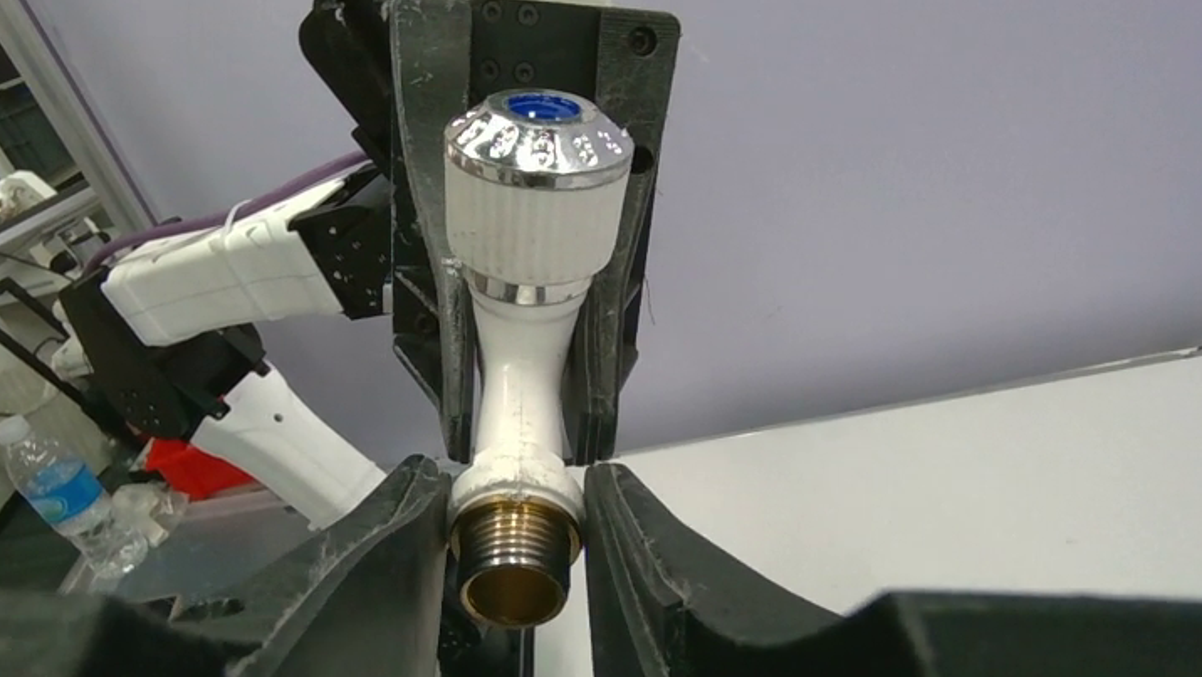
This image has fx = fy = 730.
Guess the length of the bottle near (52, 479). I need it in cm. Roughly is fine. close to 23 centimeters
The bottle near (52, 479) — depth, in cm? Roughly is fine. 79 centimeters from the camera.
